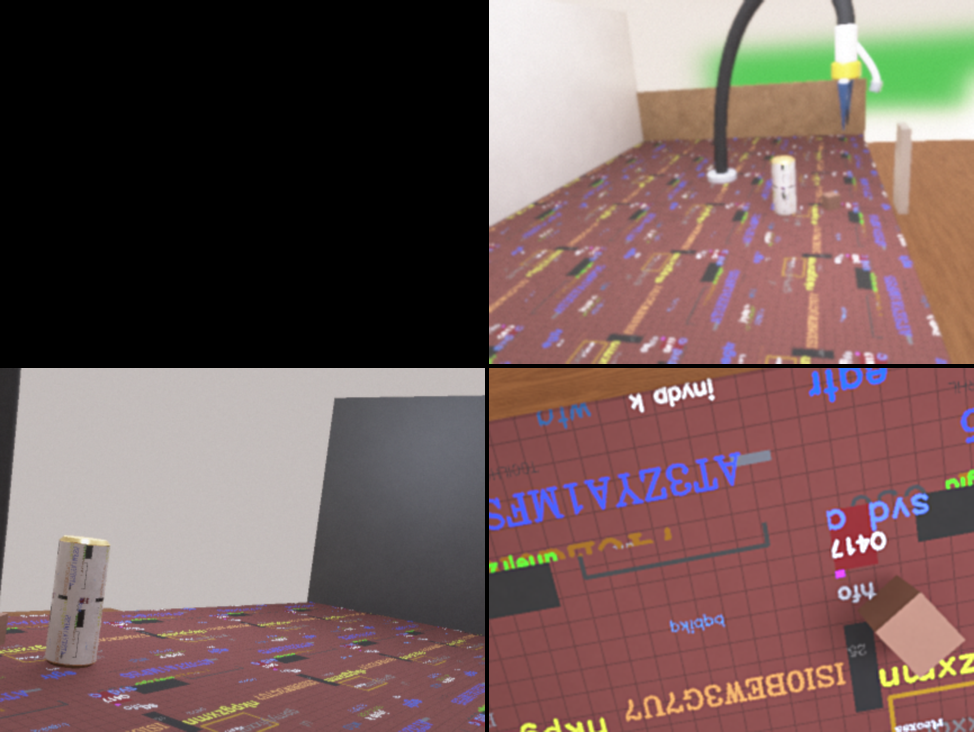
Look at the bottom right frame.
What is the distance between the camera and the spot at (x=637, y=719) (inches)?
11.2 inches
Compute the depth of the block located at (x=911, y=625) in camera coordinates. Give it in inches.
9.4 inches
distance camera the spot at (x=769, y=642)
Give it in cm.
27.7 centimeters
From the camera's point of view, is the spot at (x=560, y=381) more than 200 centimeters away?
no
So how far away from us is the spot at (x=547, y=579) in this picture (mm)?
270 millimeters
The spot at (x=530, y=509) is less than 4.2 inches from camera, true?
no
